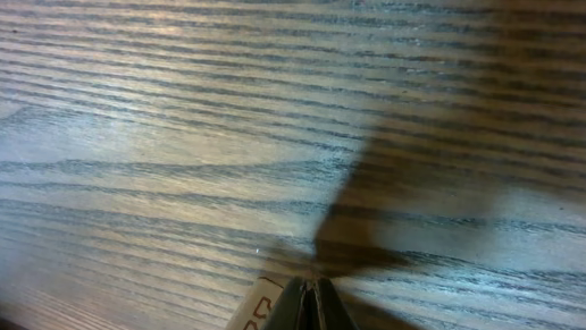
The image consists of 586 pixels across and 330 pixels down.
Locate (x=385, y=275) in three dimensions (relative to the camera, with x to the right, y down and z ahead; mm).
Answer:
(24, 28, 93)

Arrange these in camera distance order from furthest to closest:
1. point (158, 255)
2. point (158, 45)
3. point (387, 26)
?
point (158, 255) > point (158, 45) > point (387, 26)

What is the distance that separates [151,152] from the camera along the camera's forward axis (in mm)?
106

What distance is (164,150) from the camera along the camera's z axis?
4.07 inches

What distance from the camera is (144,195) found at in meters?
0.12

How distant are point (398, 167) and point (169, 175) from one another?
6.6 cm

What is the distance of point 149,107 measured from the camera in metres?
0.10

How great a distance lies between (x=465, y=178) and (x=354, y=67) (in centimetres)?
3.0

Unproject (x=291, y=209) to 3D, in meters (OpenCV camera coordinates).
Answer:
(0.000, 0.011, 0.094)

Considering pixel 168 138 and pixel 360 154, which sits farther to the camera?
pixel 168 138

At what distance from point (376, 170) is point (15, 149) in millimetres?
134

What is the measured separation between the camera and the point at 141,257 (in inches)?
5.55

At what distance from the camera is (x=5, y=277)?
222 mm

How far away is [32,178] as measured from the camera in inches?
5.66

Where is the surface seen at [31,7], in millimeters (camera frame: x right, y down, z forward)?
(-67, -41, 96)

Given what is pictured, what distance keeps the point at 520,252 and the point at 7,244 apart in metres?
0.23

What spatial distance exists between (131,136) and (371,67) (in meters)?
0.07

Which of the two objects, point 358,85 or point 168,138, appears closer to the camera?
point 358,85

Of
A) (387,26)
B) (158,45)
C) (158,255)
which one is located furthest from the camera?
(158,255)

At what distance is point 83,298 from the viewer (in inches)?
7.42

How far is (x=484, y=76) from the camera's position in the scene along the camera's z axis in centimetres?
6.0

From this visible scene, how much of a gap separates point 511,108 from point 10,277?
0.867ft

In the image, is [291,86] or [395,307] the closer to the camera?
[291,86]
